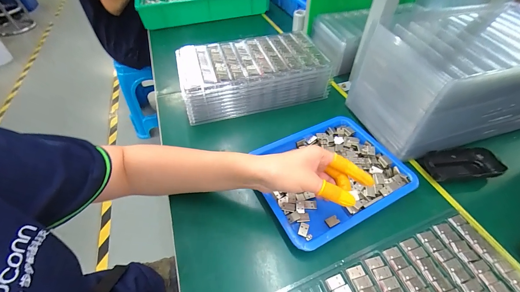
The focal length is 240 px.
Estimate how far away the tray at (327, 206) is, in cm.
37.2
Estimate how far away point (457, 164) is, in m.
0.370
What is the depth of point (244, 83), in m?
0.472
